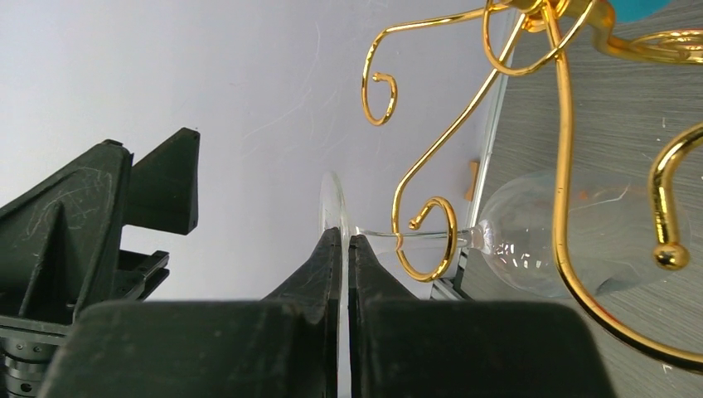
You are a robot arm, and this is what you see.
**Estimate depth: the point at (326, 149). Report lengths in centimeters. No need to be exact. Write numbers in words.**
Sixty centimetres.

**How much distance separates the camera from the point at (96, 120) in centimeters? No need to be exact. Write numbers in words.**
Forty-seven centimetres.

**the point at (538, 263) or the point at (30, 347) nearer to camera**
The point at (538, 263).

